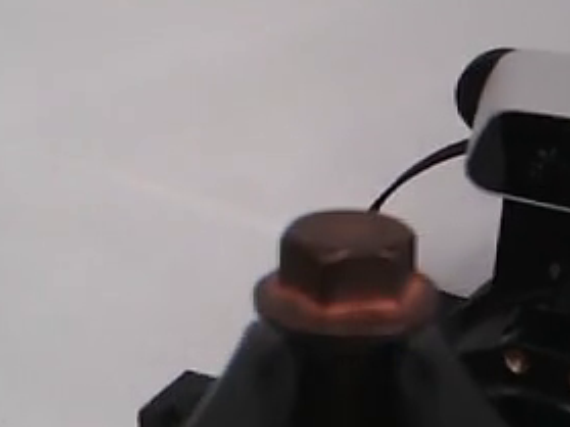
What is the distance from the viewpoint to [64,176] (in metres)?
0.68

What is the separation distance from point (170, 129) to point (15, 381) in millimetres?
196

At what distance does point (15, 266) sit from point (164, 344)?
0.10 m

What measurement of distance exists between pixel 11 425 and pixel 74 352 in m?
0.06

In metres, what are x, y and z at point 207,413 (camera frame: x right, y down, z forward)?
(-0.007, 0.018, 0.095)

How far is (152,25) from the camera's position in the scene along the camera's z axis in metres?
0.63

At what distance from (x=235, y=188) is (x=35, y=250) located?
0.13 metres

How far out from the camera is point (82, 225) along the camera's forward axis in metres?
0.66

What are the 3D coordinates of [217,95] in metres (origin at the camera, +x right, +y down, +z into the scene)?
(-0.043, -0.076, 0.647)

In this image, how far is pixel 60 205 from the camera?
2.188 ft

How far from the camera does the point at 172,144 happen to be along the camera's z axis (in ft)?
2.19

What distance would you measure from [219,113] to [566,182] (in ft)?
1.53

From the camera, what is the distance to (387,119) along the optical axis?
0.64 m

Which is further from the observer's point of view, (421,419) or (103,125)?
(103,125)

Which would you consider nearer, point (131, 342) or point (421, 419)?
point (421, 419)

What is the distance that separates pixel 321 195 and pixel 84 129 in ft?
0.53

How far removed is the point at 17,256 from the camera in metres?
0.62

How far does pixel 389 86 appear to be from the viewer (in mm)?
627

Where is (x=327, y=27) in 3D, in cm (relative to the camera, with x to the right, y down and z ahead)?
(2.6, -11.5, 61.4)

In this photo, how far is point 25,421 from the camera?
0.53 meters
